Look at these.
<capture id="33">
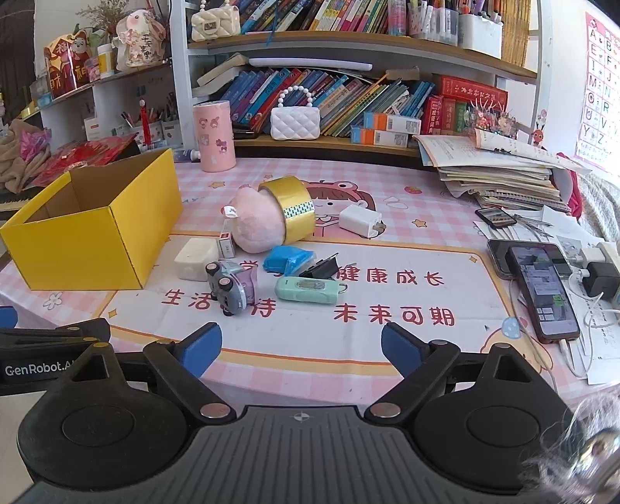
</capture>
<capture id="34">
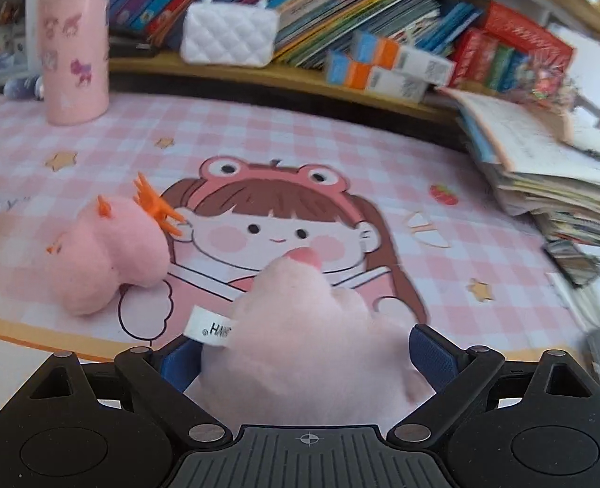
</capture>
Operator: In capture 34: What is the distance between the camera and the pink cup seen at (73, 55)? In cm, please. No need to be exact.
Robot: 28
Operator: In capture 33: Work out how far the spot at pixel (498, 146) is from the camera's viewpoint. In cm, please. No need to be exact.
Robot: 44
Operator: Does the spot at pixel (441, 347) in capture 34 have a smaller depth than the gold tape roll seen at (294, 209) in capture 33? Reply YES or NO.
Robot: YES
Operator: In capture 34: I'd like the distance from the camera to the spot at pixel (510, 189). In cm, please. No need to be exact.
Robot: 34
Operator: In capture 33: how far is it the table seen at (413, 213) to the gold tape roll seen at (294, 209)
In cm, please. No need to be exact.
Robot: 24
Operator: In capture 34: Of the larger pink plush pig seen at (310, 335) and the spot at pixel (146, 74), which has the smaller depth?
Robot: larger pink plush pig seen at (310, 335)
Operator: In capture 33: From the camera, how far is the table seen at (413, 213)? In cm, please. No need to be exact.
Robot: 47
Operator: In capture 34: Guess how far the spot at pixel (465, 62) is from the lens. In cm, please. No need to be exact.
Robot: 46
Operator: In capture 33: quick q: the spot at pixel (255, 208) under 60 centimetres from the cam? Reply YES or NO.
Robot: YES
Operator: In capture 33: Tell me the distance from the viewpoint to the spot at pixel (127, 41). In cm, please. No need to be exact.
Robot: 50
